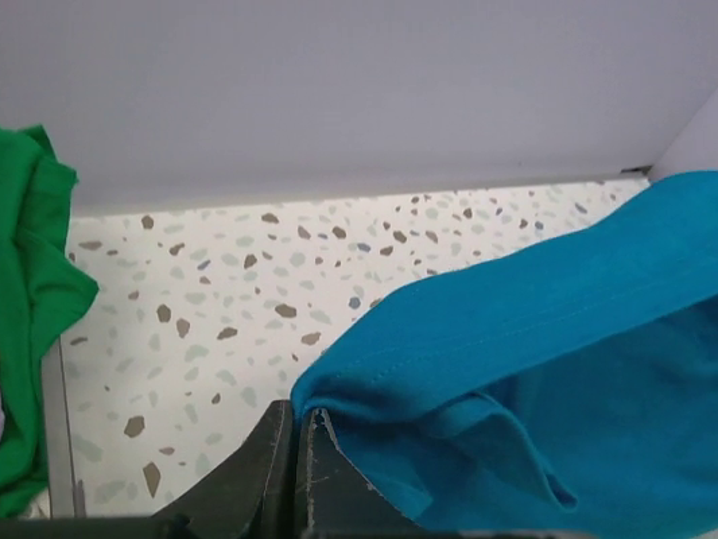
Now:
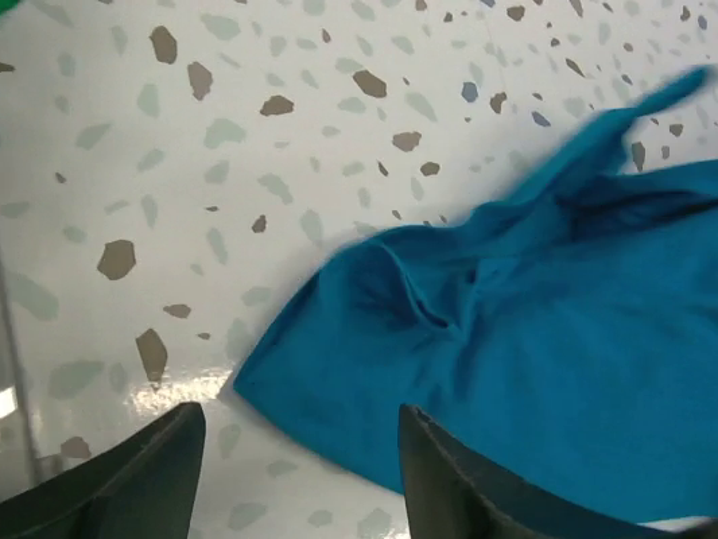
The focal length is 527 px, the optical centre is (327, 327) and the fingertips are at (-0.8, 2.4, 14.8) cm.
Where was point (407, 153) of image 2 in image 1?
[311, 346]
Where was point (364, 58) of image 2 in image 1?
[281, 298]
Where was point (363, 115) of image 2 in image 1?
[281, 329]
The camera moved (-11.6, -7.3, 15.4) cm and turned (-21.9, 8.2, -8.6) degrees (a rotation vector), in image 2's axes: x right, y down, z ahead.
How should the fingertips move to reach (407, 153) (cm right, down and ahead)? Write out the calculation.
In image 1: (311, 346)
Lens distortion: small
Without the rotation = (311, 346) rotated by (21.9, -8.2, 8.6) degrees = (244, 127)
Disparity in x = 244 − 407 = -163 px
Pixels from centre = 244 − 327 = -83 px
Depth = (focal length × move right − pixels from centre × move ahead) / disparity = (527 × (-11.6) − (-83) × 15.4) / (-163) = (-6113.2 − (-1278.2)) / (-163) = -4835 / (-163) = 29.7 cm
Right of the camera = (x − centre x) × depth / focal length = (407 − 327) × 29.7 / 527 = 4.5 cm
Down from the camera = (y − centre y) × depth / focal length = (153 − 327) × 29.7 / 527 = -9.8 cm
Offset = (right, down, depth) − fingertips = (4.5, -9.8, 29.7) − (-0.8, 2.4, 14.8) = (5.3, -12.2, 14.9) cm
Is that point where the fingertips would close? no
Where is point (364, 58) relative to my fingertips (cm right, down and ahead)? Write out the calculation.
In image 1: (281, 298)
Lens distortion: small
Without the rotation = (281, 298) rotated by (21.9, -8.2, 8.6) degrees = (216, 64)
Disparity in x = 216 − 364 = -148 px
Pixels from centre = 216 − 327 = -111 px
Depth = (focal length × move right − pixels from centre × move ahead) / disparity = (527 × (-11.6) − (-111) × 15.4) / (-148) = (-6113.2 − (-1709.4)) / (-148) = -4403.8 / (-148) = 29.8 cm
Right of the camera = (x − centre x) × depth / focal length = (364 − 327) × 29.8 / 527 = 2.1 cm
Down from the camera = (y − centre y) × depth / focal length = (58 − 327) × 29.8 / 527 = -15.2 cm
Offset = (right, down, depth) − fingertips = (2.1, -15.2, 29.8) − (-0.8, 2.4, 14.8) = (2.9, -17.6, 15.0) cm
Is that point where the fingertips would close? no
